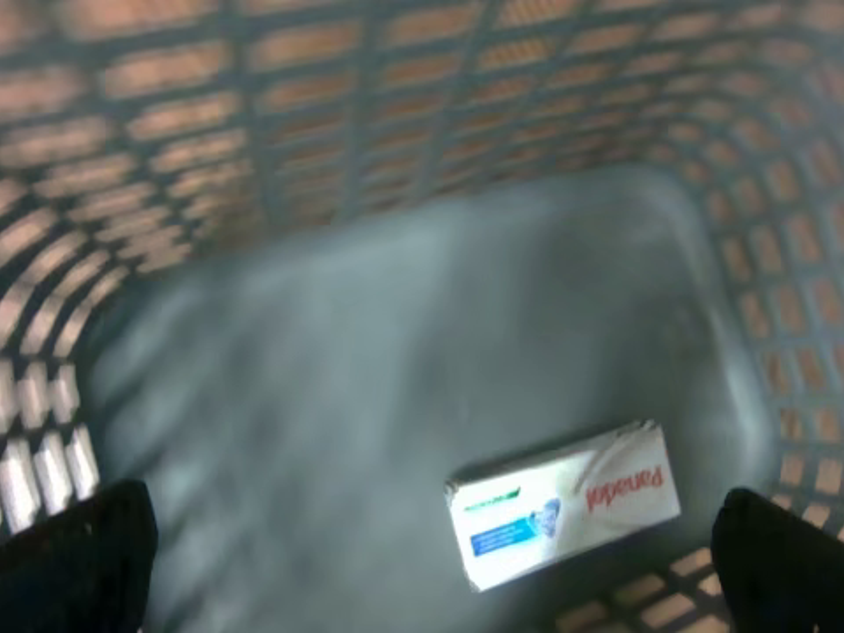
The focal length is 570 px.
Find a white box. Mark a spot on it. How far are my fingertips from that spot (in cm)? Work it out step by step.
Where the fingertips would meet: at (440, 519), depth ≈ 9.5 cm
White box: at (581, 494), depth ≈ 30.8 cm
Forward = object depth - fingertip depth = 30.8 - 9.5 = 21.3 cm
Right of the fingertips ≈ 7.4 cm
Down from the fingertips ≈ 6.2 cm
Distance = √(forward² + right² + down²) = √(21.3² + 7.4² + 6.2²) = 23.4 cm
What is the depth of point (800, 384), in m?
0.324
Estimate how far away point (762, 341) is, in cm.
34.3
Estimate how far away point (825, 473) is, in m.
0.315
